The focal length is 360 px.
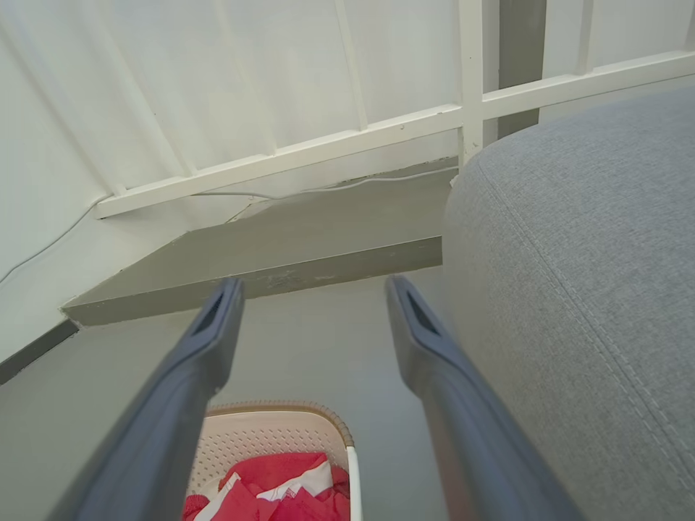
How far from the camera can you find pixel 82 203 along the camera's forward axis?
0.739 meters

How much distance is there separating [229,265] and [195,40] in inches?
20.54

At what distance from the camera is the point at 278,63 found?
805 millimetres

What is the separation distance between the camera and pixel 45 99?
63.4 cm

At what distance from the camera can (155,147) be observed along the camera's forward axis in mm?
815

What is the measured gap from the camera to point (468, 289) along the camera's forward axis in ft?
1.176

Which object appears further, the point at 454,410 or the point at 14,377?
the point at 14,377

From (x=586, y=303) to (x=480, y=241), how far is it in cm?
12.0

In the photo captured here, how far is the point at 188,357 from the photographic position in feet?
0.245

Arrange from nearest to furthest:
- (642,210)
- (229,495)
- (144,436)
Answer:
1. (144,436)
2. (642,210)
3. (229,495)

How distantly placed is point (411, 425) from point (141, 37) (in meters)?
0.933

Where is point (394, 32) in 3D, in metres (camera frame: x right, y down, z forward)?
(0.103, -0.493, 0.778)

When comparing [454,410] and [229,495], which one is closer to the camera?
[454,410]

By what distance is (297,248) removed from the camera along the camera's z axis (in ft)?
2.463

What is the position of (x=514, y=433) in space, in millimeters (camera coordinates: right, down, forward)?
(29, 30, 65)

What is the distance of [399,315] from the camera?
95mm

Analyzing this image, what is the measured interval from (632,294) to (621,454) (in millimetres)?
82

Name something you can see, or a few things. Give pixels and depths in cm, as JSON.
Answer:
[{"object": "laundry basket", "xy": [272, 433], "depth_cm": 43.2}]
